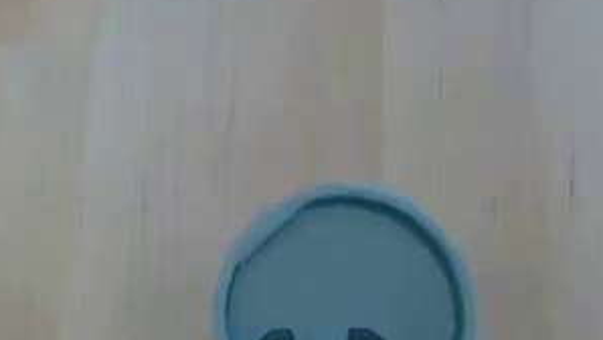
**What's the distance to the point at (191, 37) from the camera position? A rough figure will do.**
22 centimeters

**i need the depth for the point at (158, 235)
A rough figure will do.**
20 centimeters

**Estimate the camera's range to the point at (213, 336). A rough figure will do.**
19 centimeters

